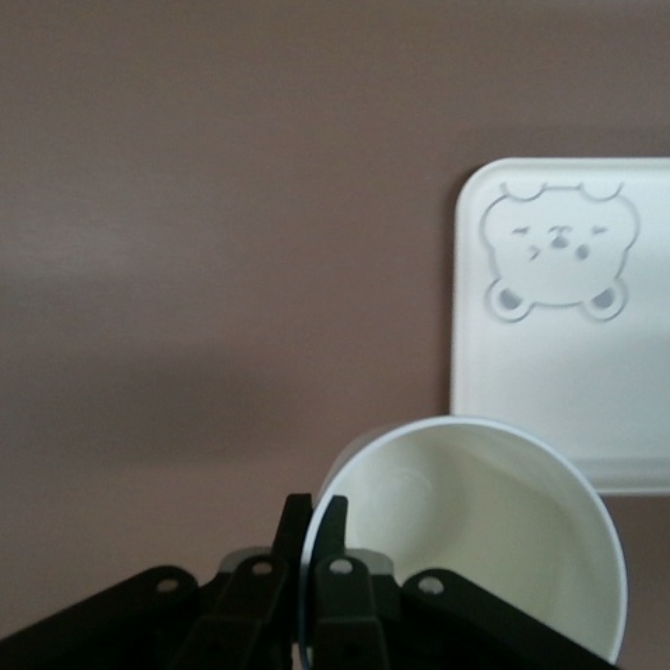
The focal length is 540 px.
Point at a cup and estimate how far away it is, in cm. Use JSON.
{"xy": [466, 495], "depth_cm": 19.4}
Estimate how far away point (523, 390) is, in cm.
36.5
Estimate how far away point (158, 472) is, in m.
0.37
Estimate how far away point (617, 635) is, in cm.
13.8
